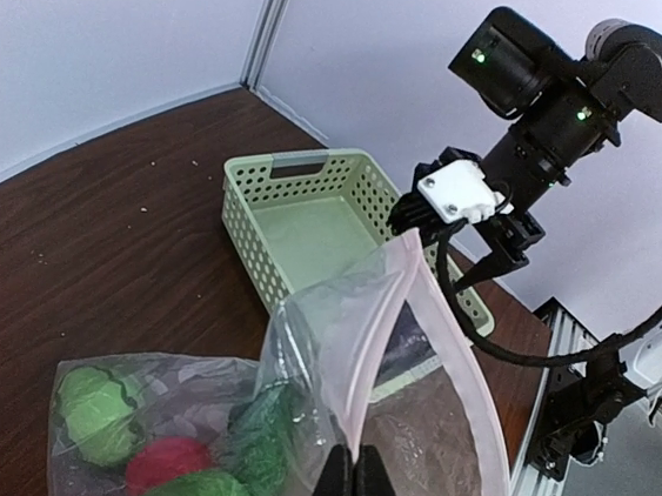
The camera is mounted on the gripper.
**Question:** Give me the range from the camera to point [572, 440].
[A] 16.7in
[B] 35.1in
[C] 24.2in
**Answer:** [A]

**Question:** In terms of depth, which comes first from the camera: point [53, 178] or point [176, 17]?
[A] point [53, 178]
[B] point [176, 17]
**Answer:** [A]

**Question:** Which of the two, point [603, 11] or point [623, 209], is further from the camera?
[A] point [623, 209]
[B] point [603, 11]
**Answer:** [A]

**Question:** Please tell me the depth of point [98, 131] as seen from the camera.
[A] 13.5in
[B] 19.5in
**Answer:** [B]

